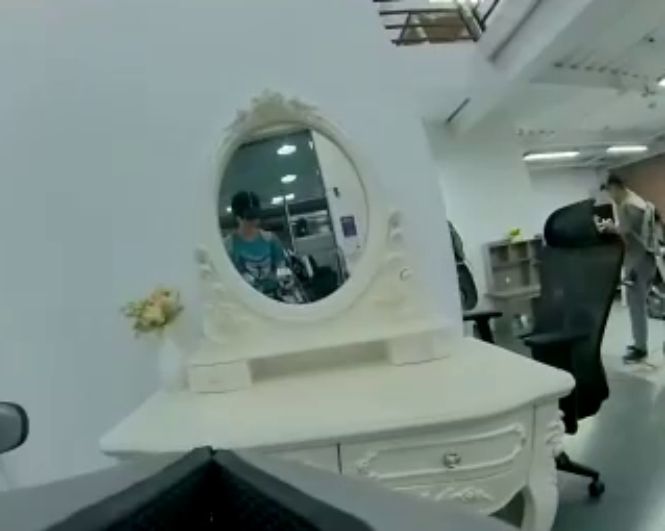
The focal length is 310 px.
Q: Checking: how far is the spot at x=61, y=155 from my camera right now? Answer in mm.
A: The camera is separated from the spot at x=61, y=155 by 845mm.
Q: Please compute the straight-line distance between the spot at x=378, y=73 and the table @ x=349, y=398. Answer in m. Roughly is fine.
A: Taking depth into account, the spot at x=378, y=73 and the table @ x=349, y=398 are 0.96m apart.
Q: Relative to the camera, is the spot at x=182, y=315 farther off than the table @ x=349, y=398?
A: Yes.
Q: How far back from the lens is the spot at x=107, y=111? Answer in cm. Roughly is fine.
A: The camera sees the spot at x=107, y=111 at a depth of 87cm.
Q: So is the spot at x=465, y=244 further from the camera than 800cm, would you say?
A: No.
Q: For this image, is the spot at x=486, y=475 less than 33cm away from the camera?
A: No.
